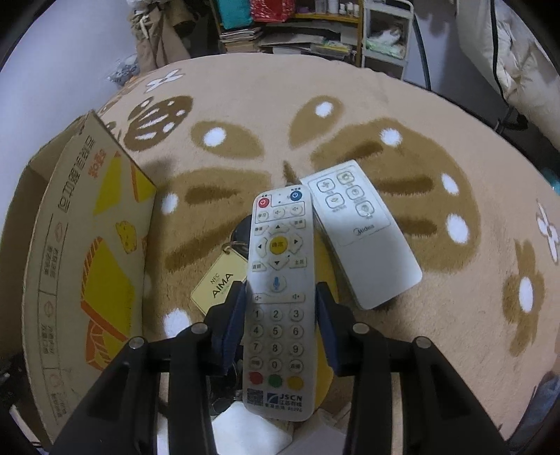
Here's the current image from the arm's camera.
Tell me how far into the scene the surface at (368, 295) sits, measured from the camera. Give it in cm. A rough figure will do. Around 12 cm.
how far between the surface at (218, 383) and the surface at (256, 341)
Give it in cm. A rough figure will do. Around 4 cm.
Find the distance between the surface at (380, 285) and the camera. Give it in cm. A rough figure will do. Around 12 cm.
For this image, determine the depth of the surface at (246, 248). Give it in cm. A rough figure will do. Around 15 cm.
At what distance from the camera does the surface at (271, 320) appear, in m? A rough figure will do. Around 0.11 m.
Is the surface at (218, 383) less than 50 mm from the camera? No.
